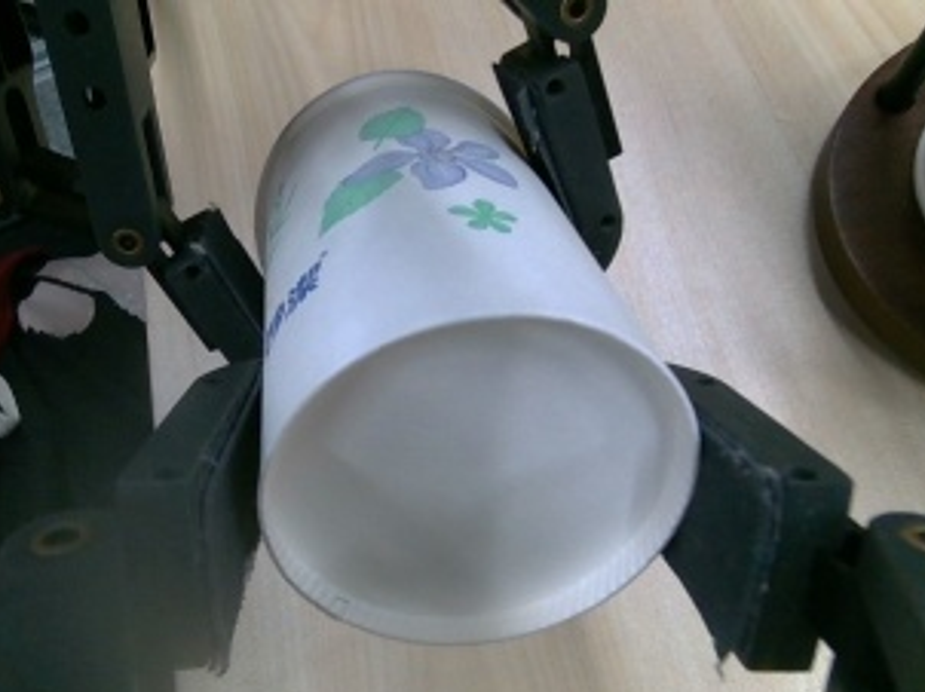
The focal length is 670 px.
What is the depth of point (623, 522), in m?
0.074
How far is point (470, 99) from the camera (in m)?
0.108
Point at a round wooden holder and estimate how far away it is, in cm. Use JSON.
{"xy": [914, 295], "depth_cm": 14.6}
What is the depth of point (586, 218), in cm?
11.7
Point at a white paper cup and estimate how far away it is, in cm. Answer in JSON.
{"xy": [479, 433], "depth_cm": 6.7}
